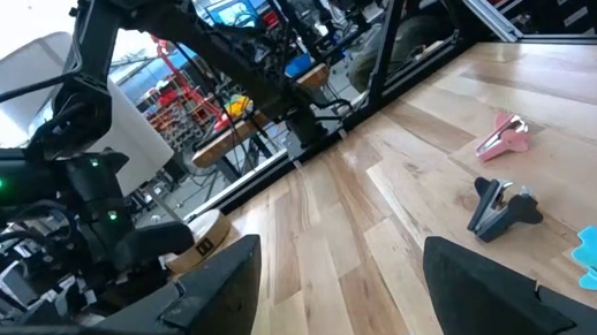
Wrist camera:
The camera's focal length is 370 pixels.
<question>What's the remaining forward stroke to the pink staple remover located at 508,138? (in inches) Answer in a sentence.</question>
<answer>The gripper's remaining advance to be level with the pink staple remover located at 508,138 is 11.0 inches.</answer>
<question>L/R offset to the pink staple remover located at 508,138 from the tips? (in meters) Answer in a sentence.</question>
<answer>The off-center distance of the pink staple remover located at 508,138 from the gripper centerline is 0.189 meters right.</answer>
